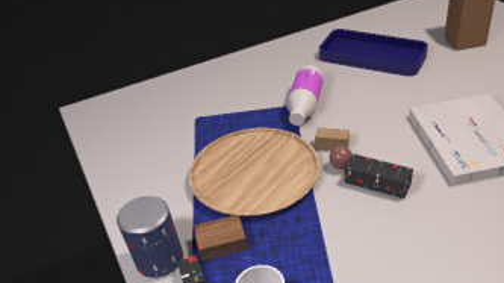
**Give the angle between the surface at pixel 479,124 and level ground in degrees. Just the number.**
0

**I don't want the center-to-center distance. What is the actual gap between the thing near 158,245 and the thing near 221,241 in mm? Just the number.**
25

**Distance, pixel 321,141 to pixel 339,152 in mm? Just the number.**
68

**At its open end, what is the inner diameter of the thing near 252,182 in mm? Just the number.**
226

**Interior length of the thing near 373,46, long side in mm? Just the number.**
224

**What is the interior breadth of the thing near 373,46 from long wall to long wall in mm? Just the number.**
104

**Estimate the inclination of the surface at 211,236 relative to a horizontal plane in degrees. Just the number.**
1

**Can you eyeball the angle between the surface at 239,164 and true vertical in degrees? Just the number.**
90

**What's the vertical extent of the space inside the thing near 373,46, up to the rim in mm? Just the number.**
20

